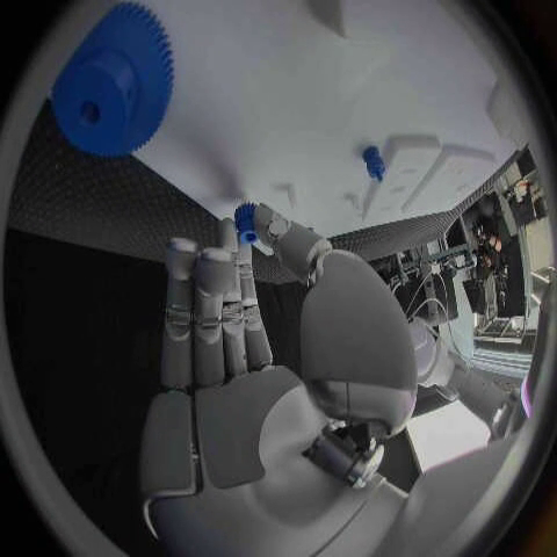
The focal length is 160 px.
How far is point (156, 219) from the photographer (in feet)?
0.414

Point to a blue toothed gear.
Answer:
(110, 81)

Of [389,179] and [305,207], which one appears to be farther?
[305,207]

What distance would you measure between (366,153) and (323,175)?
38mm

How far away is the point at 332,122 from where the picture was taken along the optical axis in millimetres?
72

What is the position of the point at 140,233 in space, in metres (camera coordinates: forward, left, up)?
(0.136, 0.151, 0.040)

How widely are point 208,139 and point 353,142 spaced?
9.5cm

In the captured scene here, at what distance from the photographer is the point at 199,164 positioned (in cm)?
8.5

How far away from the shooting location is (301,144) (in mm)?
87

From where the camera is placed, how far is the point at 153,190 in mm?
95

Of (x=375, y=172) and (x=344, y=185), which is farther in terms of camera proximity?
(x=344, y=185)

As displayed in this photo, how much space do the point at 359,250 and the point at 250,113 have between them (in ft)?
1.274

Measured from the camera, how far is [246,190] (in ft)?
0.399

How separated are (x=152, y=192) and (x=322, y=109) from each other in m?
0.129

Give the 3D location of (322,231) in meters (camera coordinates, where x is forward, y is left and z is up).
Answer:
(0.228, -0.073, 0.056)

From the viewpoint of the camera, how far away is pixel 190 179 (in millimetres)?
94

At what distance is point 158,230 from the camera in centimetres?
14.2
